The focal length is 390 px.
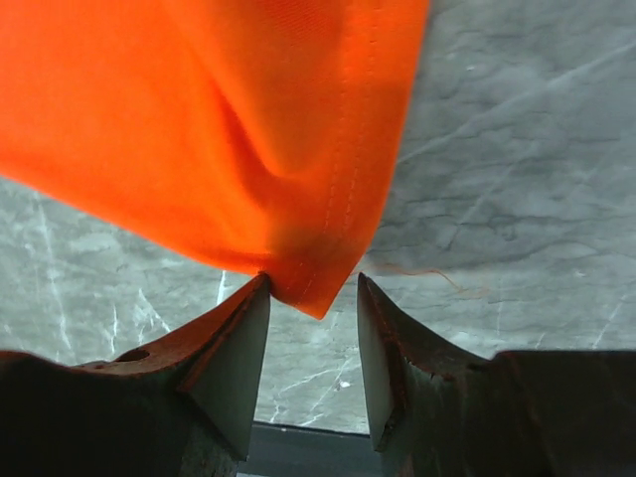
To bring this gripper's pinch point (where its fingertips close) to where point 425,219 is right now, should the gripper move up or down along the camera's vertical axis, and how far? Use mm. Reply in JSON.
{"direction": "up", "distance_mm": 24}

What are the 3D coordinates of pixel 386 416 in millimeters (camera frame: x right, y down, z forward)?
(12, 35, 76)

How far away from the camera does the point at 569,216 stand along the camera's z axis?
0.408 ft

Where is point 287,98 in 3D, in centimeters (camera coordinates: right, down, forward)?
(-1.1, -3.8, 10.7)

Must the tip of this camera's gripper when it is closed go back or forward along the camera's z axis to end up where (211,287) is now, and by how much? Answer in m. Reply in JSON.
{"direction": "forward", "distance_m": 0.028}

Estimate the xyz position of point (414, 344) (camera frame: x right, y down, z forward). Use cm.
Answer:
(1.9, 2.3, 8.3)

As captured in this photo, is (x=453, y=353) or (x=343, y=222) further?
(x=343, y=222)

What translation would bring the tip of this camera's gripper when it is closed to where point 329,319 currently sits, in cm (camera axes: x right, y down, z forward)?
(0.7, 2.0, 3.3)

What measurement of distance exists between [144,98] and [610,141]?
0.133 m

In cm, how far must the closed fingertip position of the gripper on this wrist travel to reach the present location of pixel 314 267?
0.7

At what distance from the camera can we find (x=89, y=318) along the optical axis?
212 millimetres

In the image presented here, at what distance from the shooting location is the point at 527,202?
0.404 feet

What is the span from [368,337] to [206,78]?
0.085 m

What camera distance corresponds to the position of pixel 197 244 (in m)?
0.152

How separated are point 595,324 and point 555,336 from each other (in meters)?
0.016

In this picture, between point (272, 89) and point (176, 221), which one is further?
point (176, 221)

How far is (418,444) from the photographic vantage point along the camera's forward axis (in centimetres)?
6.0

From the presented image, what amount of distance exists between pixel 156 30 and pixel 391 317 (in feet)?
0.316

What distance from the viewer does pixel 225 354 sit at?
8.7 centimetres

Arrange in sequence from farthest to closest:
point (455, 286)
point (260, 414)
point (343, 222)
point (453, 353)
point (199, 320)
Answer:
point (260, 414), point (455, 286), point (343, 222), point (199, 320), point (453, 353)

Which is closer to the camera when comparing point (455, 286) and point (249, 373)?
point (249, 373)

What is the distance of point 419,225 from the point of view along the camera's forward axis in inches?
5.34

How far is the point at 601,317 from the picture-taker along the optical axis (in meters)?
0.156

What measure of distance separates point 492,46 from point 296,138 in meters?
0.056

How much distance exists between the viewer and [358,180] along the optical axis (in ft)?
0.399

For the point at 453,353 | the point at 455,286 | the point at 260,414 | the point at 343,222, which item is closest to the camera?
the point at 453,353

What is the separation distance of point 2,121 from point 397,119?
0.123 m
